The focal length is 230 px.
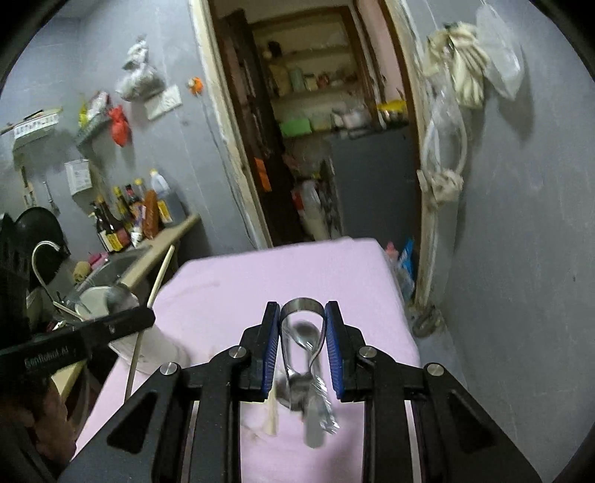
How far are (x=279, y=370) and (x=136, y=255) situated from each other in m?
0.732

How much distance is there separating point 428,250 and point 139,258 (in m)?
1.146

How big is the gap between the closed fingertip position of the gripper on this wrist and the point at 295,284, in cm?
25.6

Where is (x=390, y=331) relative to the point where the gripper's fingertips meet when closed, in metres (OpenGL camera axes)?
(0.116, -0.068, -0.136)

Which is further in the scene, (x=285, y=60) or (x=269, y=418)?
(x=285, y=60)

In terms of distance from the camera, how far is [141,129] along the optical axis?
68.6 cm

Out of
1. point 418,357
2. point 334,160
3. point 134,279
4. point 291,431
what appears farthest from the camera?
point 334,160

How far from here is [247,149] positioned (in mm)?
832

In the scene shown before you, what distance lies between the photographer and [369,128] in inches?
44.97

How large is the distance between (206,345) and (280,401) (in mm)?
151

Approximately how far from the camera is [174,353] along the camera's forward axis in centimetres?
26.5

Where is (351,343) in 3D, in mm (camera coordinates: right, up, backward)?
(21, -38, -87)

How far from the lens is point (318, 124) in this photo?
5.732 feet

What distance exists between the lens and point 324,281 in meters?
0.376

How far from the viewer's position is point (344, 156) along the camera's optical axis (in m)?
1.051

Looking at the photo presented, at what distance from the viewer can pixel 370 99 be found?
1.504 meters

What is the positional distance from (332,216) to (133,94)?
1622 millimetres

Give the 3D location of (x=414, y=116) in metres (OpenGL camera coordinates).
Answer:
(0.426, 0.501, -0.663)

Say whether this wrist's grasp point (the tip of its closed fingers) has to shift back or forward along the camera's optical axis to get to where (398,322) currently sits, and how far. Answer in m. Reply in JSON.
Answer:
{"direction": "forward", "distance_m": 0.144}

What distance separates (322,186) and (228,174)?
110.4 cm

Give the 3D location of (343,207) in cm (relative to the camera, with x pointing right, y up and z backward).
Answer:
(24.1, 23.2, -120.8)

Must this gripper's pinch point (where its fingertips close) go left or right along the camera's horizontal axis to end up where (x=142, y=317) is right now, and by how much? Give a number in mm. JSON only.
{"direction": "left", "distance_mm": 119}

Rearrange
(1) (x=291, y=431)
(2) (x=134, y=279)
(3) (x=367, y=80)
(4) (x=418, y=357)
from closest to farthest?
(1) (x=291, y=431) → (4) (x=418, y=357) → (2) (x=134, y=279) → (3) (x=367, y=80)

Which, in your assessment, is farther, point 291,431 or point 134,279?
point 134,279

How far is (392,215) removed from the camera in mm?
1208

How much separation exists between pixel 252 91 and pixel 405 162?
109.0cm

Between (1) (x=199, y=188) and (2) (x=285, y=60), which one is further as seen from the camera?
(2) (x=285, y=60)
